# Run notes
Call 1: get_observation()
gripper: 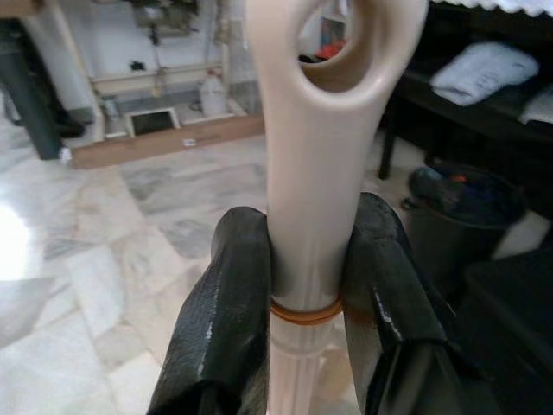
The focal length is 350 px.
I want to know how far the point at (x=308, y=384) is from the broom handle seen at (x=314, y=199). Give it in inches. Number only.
3.6

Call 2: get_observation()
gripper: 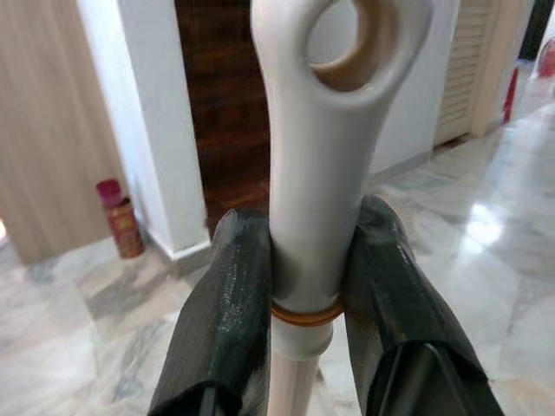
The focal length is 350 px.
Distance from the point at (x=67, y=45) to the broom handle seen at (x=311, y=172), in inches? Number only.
55.5

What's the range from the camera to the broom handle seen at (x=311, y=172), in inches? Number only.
2.6

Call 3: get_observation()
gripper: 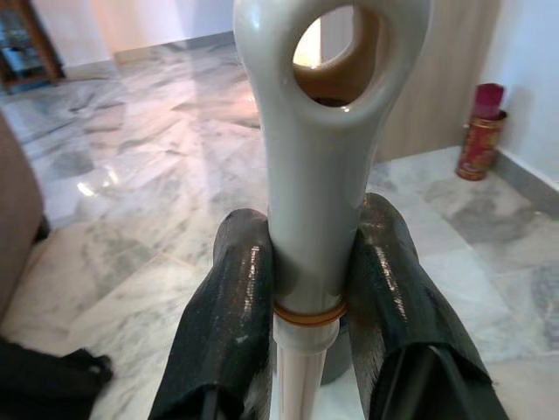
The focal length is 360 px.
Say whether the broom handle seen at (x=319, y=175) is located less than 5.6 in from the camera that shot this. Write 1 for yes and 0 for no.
1

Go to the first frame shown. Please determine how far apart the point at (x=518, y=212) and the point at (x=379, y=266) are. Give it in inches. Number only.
38.0

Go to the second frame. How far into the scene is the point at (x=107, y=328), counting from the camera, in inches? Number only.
42.7

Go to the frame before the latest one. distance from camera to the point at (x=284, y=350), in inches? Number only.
4.2

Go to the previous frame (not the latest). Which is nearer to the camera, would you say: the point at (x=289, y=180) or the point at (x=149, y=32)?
point at (x=289, y=180)

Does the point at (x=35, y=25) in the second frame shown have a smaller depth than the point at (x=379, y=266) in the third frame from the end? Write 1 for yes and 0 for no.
0

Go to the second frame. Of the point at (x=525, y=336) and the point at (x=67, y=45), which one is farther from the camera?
point at (x=67, y=45)

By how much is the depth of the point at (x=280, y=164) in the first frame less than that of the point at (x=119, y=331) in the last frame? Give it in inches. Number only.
33.6

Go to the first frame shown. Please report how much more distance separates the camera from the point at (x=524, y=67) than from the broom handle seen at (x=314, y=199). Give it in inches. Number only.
33.8

